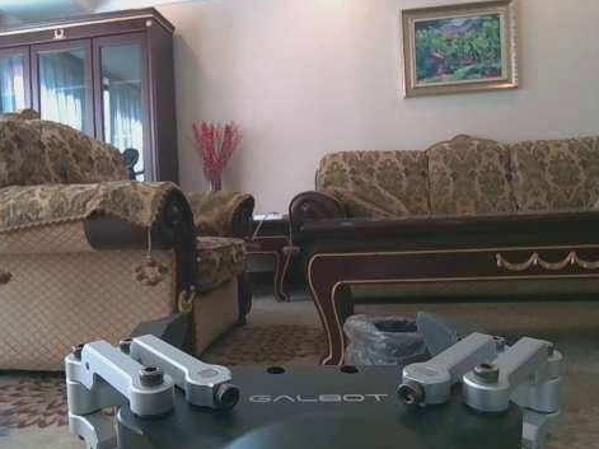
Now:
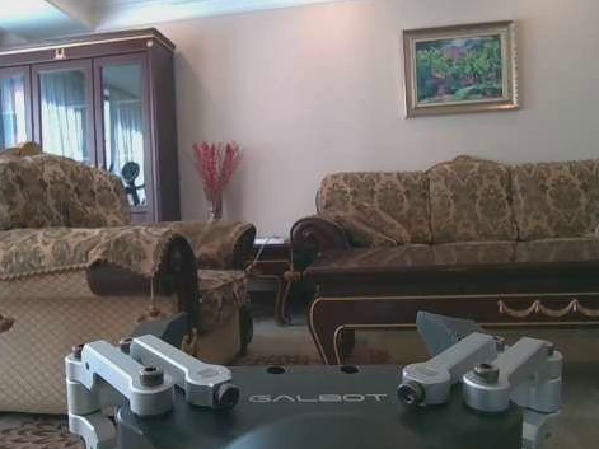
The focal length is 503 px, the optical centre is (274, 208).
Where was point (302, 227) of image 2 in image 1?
[300, 201]
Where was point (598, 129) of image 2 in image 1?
[597, 107]
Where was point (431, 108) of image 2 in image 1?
[430, 88]
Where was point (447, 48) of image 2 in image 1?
[446, 28]
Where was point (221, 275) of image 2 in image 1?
[220, 240]
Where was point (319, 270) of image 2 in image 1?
[318, 227]
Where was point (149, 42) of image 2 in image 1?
[148, 22]
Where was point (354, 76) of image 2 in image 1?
[353, 57]
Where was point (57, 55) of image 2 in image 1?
[57, 35]
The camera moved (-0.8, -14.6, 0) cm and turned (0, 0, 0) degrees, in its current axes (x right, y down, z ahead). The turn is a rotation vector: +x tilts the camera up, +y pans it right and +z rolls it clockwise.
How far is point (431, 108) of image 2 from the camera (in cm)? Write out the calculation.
Same point in image 1: (430, 88)
Lens distortion: small
With the camera's turn undone = (430, 88) rotated by (0, 0, 0) degrees = (430, 88)
Parallax in y = 88 - 108 = -20 px
Pixels from centre = 88 - 208 = -120 px
Depth = (focal length · move down - pixels from centre · move ahead) / parallax = (503 · (-14.6) - (-120) · 0) / (-20) = (-7343.8 - 0) / (-20) = -7343.8 / (-20) = 367.2 cm
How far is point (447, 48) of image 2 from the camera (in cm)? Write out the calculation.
Same point in image 1: (446, 28)
Lens distortion: small
With the camera's turn undone = (446, 28) rotated by (0, 0, 0) degrees = (446, 28)
Parallax in y = 28 - 48 = -20 px
Pixels from centre = 28 - 208 = -180 px
Depth = (focal length · move down - pixels from centre · move ahead) / parallax = (503 · (-14.6) - (-180) · 0) / (-20) = (-7343.8 - 0) / (-20) = -7343.8 / (-20) = 367.2 cm
